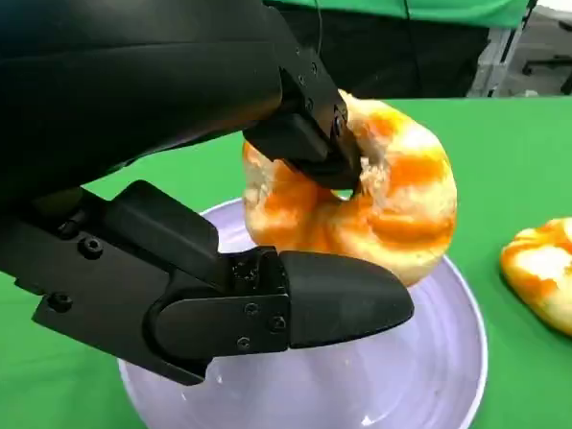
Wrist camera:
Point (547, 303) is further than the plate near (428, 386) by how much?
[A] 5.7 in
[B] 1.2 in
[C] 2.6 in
B
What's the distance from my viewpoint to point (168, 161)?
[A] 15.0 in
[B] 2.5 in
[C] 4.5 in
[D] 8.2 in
A
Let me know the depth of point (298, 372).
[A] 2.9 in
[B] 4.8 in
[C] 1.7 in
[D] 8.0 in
D
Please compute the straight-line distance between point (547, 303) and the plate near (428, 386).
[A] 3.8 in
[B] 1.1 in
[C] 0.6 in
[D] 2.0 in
A
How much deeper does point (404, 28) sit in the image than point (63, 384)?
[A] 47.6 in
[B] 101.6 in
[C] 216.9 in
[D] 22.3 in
D
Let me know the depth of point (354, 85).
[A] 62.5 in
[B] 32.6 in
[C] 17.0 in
B
